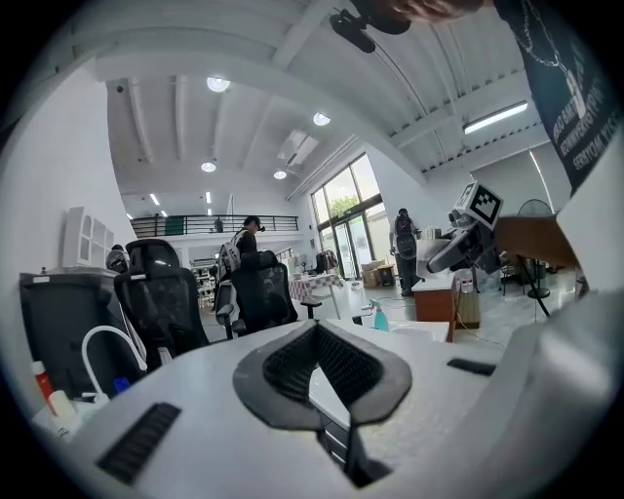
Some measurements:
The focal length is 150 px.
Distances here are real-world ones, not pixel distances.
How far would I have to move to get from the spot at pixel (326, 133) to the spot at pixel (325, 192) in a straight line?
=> About 100.1 inches, straight-line.
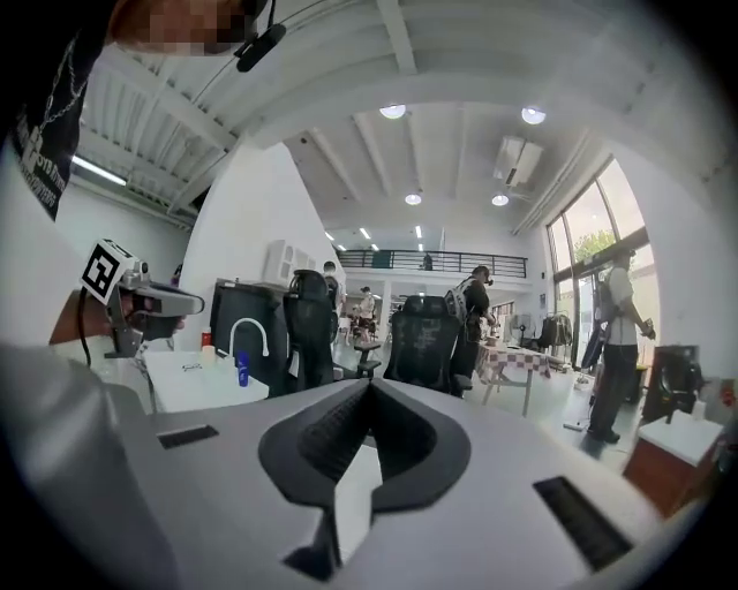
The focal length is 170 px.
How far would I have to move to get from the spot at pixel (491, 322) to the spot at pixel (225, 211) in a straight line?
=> About 110.0 inches, straight-line.
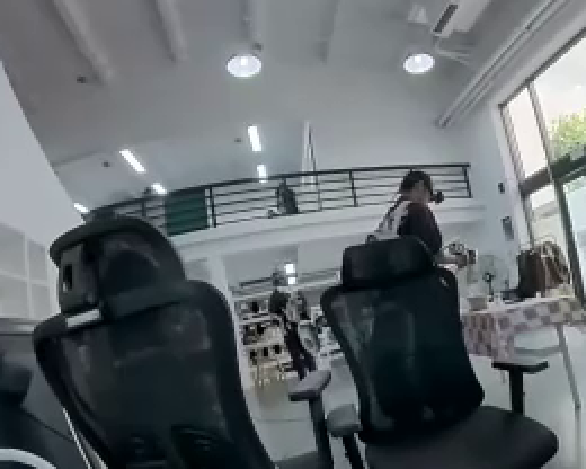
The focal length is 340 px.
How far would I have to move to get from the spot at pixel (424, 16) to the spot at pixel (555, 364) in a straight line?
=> About 209.2 inches, straight-line.
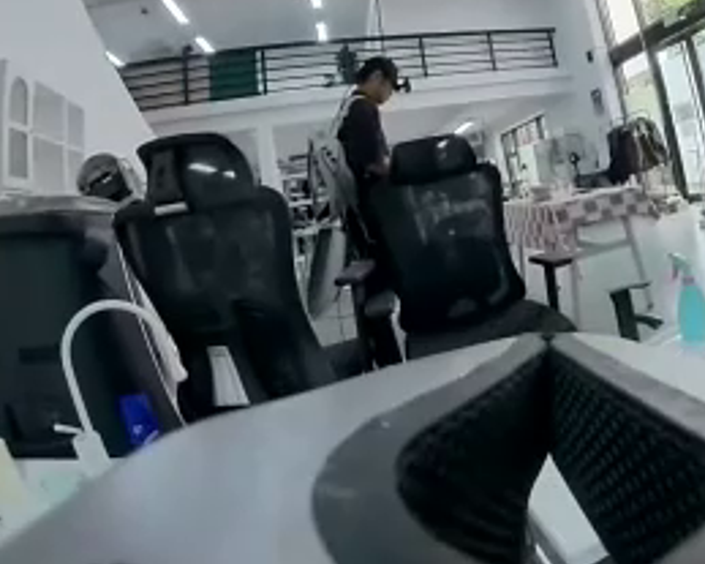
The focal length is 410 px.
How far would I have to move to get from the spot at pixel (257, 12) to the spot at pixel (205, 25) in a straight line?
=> About 41.5 inches, straight-line.
